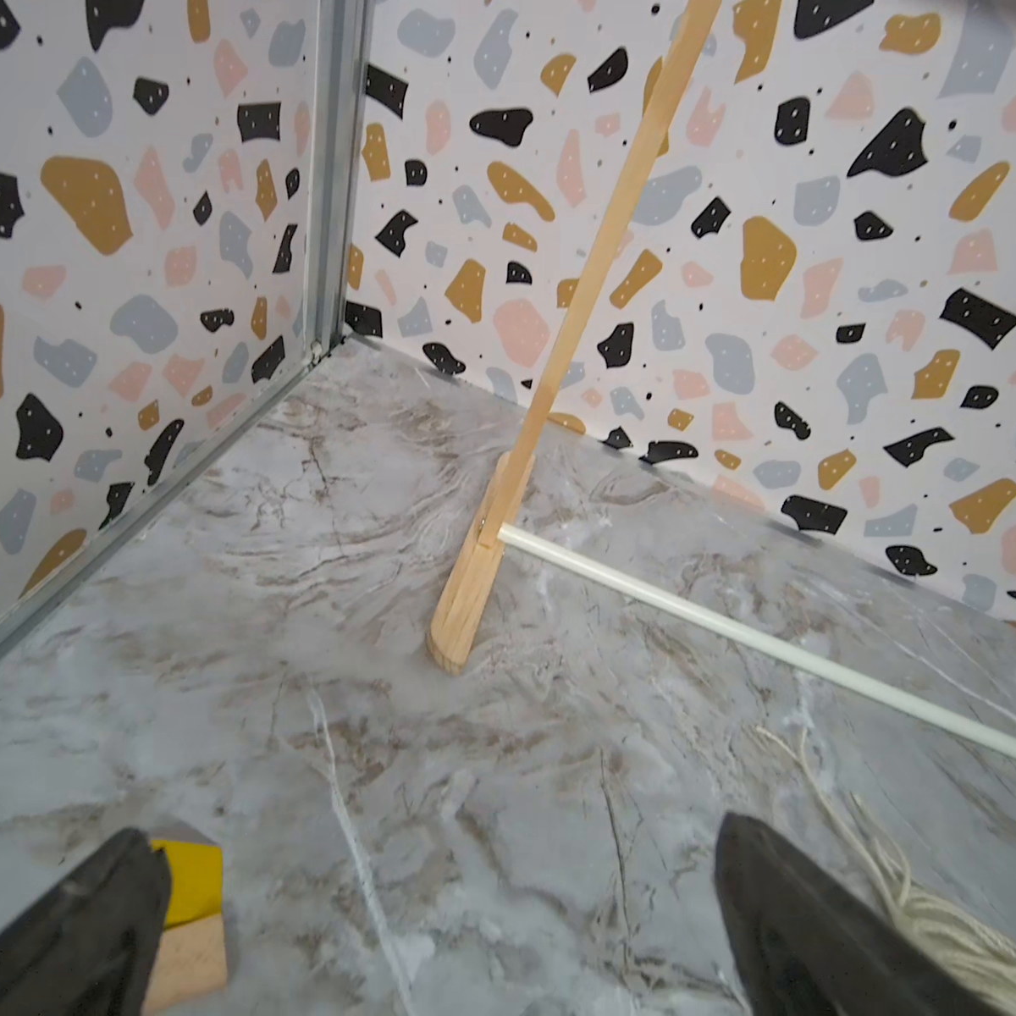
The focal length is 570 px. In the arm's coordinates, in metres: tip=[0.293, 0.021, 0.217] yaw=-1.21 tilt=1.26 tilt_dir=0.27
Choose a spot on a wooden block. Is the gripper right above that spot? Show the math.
Wooden block: pixel (189, 968)
Going straight down, the gripper lands: below the picture
Error right in the picture ≈ -0.055 m
Error up in the picture ≈ 0.014 m
Picture right, in the arm's axes = (cos(yaw), sin(yaw)) = (cos(-1.21), sin(-1.21)) = (0.353, -0.936)
Picture up, in the arm's axes = (-sin(yaw), cos(yaw)) = (0.936, 0.353)
Move = error right × picture right + error up × picture up = -0.055 × (0.353, -0.936) + 0.014 × (0.936, 0.353) = (-0.006, 0.056) m
Goal = tip + move = (0.293, 0.021) + (-0.006, 0.056) = (0.287, 0.077) m
Distance to move = √((-0.006)² + 0.056²) = 0.056 m
Lined up (within 0.02 m)? 0.056 ≥ 0.02, so no
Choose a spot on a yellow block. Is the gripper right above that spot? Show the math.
Yellow block: pixel (194, 858)
Going straight down, the gripper lands: below the picture
Error right in the picture ≈ -0.063 m
Error up in the picture ≈ 0.052 m
Picture right, in the arm's axes = (cos(yaw), sin(yaw)) = (cos(-1.21), sin(-1.21)) = (0.353, -0.936)
Picture up, in the arm's axes = (-sin(yaw), cos(yaw)) = (0.936, 0.353)
Move = error right × picture right + error up × picture up = -0.063 × (0.353, -0.936) + 0.052 × (0.936, 0.353) = (0.026, 0.077) m
Goal = tip + move = (0.293, 0.021) + (0.026, 0.077) = (0.319, 0.098) m
Distance to move = √(0.026² + 0.077²) = 0.081 m
Lined up (within 0.02 m)? 0.081 ≥ 0.02, so no
